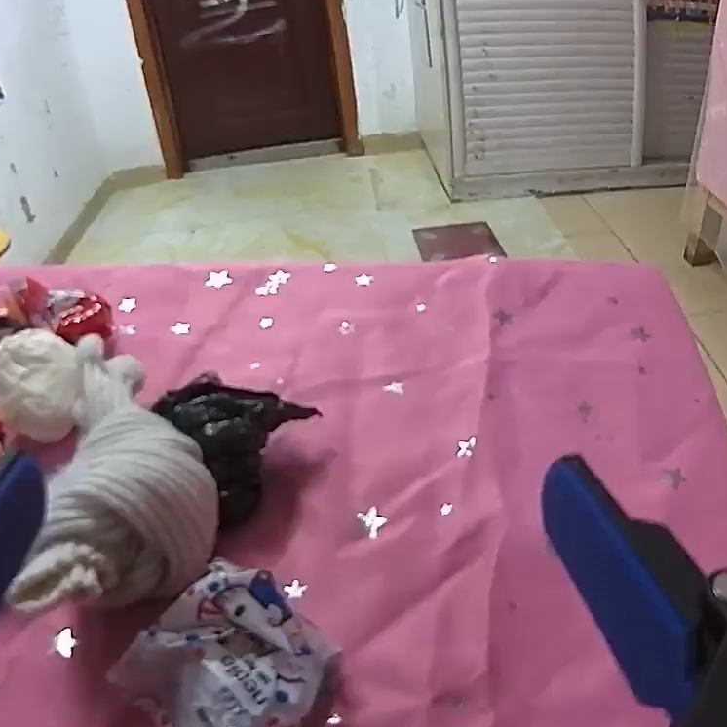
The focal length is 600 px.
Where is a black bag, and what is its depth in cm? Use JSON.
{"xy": [233, 435], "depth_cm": 22.4}
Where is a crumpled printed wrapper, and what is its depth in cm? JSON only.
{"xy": [233, 678], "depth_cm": 14.6}
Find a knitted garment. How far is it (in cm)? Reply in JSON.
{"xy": [135, 513], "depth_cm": 17.0}
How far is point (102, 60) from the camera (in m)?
2.406
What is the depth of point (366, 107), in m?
2.527
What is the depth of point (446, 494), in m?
0.220
